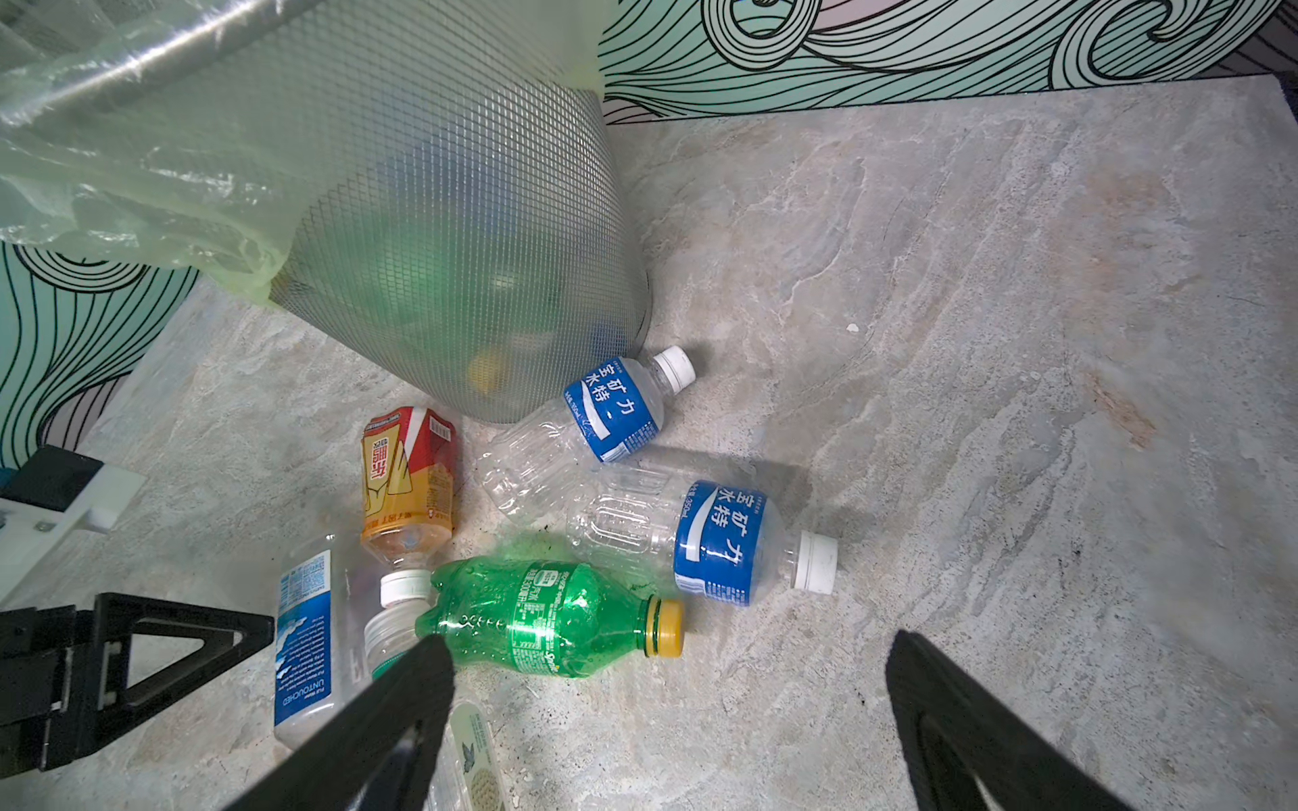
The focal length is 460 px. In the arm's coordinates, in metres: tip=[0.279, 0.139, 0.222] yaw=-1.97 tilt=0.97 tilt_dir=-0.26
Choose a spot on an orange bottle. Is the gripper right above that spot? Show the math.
Orange bottle: at (407, 443)
Where the gripper would land: (734, 659)
Gap right in the picture ≈ -0.227 m
Gap up in the picture ≈ 0.133 m
Picture right, in the arm's axes = (cos(yaw), sin(yaw)) = (cos(-1.97), sin(-1.97)) = (-0.389, -0.921)
Picture up, in the arm's axes = (-sin(yaw), cos(yaw)) = (0.921, -0.389)
Move = gap right × picture right + gap up × picture up = -0.227 × (-0.389, -0.921) + 0.133 × (0.921, -0.389) = (0.211, 0.157) m
Target = tip + move = (0.279, 0.139) + (0.211, 0.157) = (0.490, 0.296) m
Length of the move = √(0.211² + 0.157²) = 0.263 m
Lined up (within 0.02 m)? 0.263 ≥ 0.02, so no
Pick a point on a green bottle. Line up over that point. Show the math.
Green bottle: at (547, 618)
Where the gripper would land: (734, 659)
Gap right in the picture ≈ -0.100 m
Gap up in the picture ≈ 0.020 m
Picture right, in the arm's axes = (cos(yaw), sin(yaw)) = (cos(-1.97), sin(-1.97)) = (-0.389, -0.921)
Picture up, in the arm's axes = (-sin(yaw), cos(yaw)) = (0.921, -0.389)
Move = gap right × picture right + gap up × picture up = -0.100 × (-0.389, -0.921) + 0.020 × (0.921, -0.389) = (0.057, 0.084) m
Target = tip + move = (0.279, 0.139) + (0.057, 0.084) = (0.336, 0.223) m
Length of the move = √(0.057² + 0.084²) = 0.102 m
Lined up before the move (within 0.02 m)? 0.102 ≥ 0.02, so no
